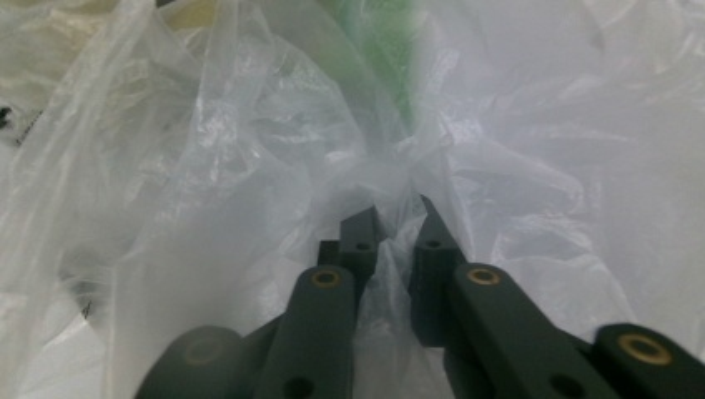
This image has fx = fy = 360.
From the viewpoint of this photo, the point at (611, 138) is 6.3 inches away.
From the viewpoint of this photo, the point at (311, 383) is 1.8 inches away.
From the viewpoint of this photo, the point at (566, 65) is 6.6 inches away.
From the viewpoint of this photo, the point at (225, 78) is 6.3 inches away.
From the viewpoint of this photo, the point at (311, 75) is 6.2 inches away.
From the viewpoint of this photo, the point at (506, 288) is 2.6 inches away.
